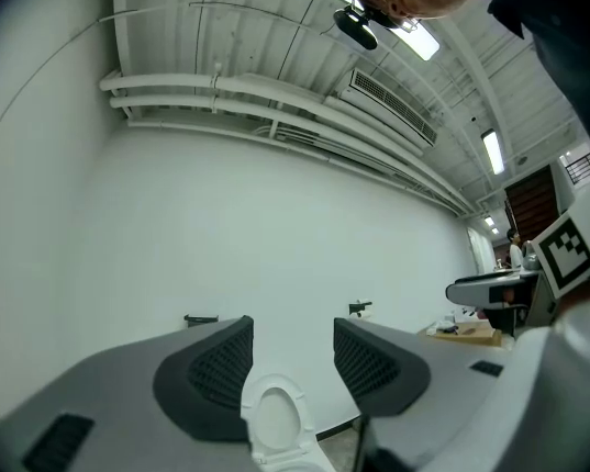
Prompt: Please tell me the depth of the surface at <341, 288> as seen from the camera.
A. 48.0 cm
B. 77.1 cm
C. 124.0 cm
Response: C

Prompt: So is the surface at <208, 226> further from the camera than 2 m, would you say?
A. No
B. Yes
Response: A

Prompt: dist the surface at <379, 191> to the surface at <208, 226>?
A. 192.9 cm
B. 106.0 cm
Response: A

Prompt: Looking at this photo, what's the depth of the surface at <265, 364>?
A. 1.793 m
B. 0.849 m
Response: B

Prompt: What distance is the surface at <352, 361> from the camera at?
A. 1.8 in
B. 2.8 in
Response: B

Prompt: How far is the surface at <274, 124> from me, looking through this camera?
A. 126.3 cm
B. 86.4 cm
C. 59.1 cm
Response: A

